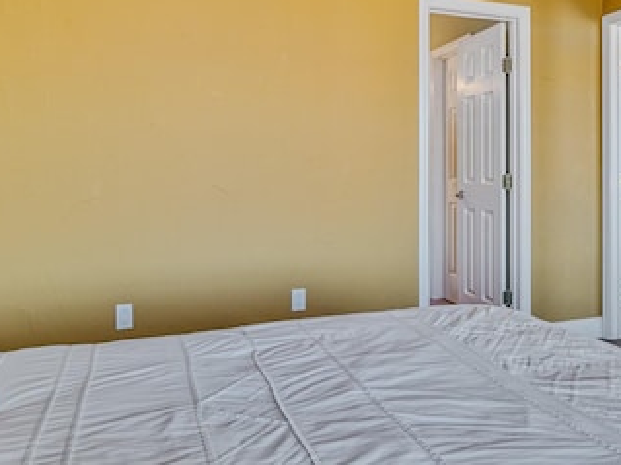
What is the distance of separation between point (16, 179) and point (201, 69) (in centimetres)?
93

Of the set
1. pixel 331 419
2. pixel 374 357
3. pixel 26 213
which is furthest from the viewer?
pixel 26 213

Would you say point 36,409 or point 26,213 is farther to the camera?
point 26,213

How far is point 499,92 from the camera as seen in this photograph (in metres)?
3.52

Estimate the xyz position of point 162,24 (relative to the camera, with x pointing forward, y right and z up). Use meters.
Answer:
(2.84, -0.68, 0.99)

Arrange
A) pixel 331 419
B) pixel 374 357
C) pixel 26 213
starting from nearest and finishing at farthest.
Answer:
pixel 331 419, pixel 374 357, pixel 26 213

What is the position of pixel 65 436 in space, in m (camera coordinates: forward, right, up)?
(1.15, -0.41, -0.35)

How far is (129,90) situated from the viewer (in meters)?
2.84

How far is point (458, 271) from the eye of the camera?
4433 mm

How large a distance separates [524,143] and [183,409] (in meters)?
2.78

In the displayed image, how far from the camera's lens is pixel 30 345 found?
2.87m

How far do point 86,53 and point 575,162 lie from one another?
9.10 ft

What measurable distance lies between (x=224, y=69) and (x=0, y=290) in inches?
54.2

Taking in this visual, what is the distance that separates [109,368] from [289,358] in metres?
0.41

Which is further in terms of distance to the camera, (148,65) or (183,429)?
(148,65)

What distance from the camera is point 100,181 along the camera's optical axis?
2.86 m

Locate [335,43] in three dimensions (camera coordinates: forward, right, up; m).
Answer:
(3.03, 0.14, 1.00)

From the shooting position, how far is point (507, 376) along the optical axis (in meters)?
1.28

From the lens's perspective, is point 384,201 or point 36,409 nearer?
point 36,409

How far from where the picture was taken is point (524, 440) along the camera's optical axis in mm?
966

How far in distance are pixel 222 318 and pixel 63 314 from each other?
681 millimetres

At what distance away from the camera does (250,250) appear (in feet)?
9.93

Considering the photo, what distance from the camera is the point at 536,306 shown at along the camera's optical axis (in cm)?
348
